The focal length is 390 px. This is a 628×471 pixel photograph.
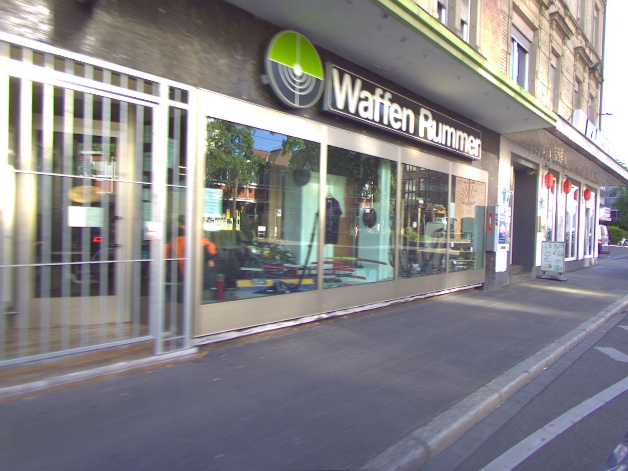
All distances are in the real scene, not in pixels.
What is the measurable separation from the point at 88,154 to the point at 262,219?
3.31 metres

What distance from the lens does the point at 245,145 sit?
1057 centimetres

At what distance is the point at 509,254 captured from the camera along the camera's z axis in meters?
11.9

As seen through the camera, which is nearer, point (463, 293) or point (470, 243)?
point (463, 293)

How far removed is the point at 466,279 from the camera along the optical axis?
8.17m

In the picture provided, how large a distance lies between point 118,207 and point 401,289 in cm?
435

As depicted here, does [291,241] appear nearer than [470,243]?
Yes

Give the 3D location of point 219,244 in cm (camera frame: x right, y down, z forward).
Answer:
(-144, 14, 608)

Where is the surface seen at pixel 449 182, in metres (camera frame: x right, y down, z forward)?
(3.28, -1.24, 9.28)

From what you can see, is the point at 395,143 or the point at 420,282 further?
the point at 420,282

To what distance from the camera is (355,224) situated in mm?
6987

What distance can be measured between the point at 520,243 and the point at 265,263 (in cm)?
933

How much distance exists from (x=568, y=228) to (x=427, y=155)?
386 inches

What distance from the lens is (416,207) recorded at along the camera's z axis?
339 inches

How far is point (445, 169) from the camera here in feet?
24.3

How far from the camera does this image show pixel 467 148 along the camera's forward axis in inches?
302

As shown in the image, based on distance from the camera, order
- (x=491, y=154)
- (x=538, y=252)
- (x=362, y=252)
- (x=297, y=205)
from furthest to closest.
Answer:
1. (x=538, y=252)
2. (x=491, y=154)
3. (x=362, y=252)
4. (x=297, y=205)

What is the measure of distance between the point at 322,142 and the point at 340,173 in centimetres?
156

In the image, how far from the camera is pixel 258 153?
11922 millimetres

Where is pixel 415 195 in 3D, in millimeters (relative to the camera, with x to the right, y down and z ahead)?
(2764, -1051, 10515)

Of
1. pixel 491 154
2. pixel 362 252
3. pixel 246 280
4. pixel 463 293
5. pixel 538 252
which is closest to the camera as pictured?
pixel 246 280

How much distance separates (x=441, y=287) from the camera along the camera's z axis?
7.49 m

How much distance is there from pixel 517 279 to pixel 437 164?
5116 mm
